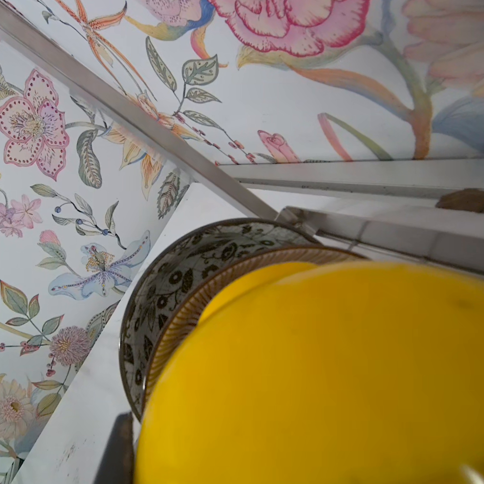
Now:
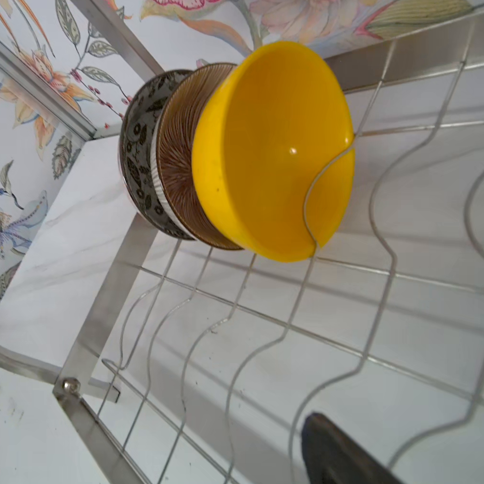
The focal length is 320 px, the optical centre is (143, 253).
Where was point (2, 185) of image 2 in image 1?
[107, 226]
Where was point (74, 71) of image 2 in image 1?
[176, 113]
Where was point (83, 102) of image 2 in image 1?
[190, 140]
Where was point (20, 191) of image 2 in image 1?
[123, 231]
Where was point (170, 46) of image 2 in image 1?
[281, 96]
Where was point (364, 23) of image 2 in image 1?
out of view
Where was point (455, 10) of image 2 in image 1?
out of view
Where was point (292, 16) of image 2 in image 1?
out of view
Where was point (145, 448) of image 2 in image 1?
out of view
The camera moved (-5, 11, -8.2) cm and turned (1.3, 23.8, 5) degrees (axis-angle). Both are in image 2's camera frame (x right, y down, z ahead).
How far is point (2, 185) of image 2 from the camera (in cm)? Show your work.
In image 1: (107, 226)
Lens distortion: small, but non-square pixels can throw off triangulation
Estimated depth ≈ 65.7 cm
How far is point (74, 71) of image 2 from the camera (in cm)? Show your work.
In image 1: (176, 113)
Lens distortion: small, but non-square pixels can throw off triangulation
Estimated depth ≈ 55.4 cm
